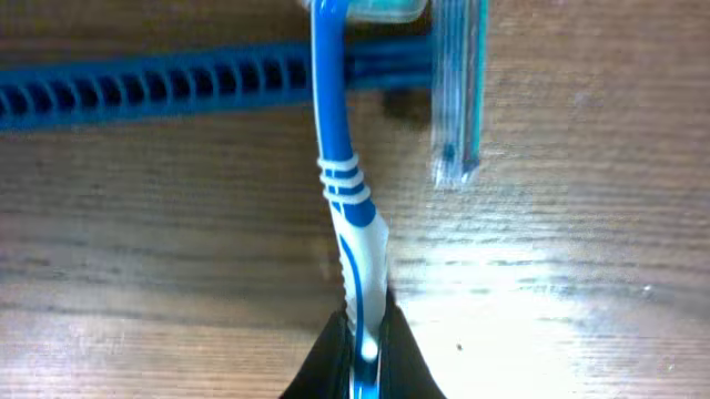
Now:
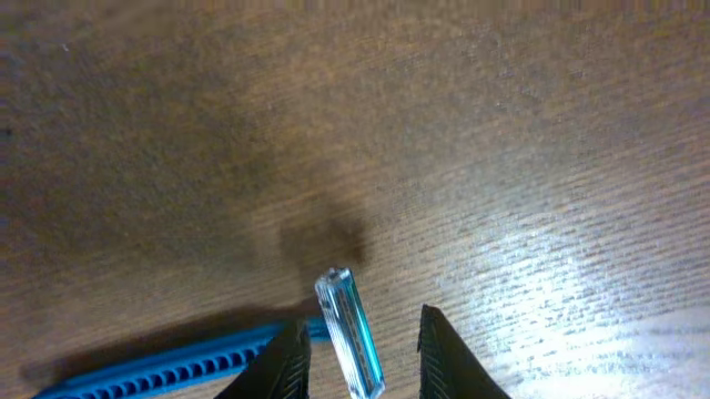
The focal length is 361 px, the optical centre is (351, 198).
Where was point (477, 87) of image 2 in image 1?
out of view
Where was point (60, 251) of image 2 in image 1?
out of view
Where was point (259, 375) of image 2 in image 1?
on the gripper
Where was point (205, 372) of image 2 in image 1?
[192, 96]
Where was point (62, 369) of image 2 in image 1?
out of view
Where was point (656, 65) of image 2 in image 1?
out of view
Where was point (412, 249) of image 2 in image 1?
[563, 34]
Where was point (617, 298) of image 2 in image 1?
out of view
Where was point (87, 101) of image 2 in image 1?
out of view
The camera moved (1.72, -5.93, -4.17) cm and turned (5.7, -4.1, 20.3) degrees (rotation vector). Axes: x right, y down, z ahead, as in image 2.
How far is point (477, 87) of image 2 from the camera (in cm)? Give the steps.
Same point in image 1: out of view, so can't triangulate
Estimated depth ≈ 11.0 cm
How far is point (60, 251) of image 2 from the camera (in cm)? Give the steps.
Same point in image 1: out of view, so can't triangulate
Estimated depth ≈ 11.4 cm
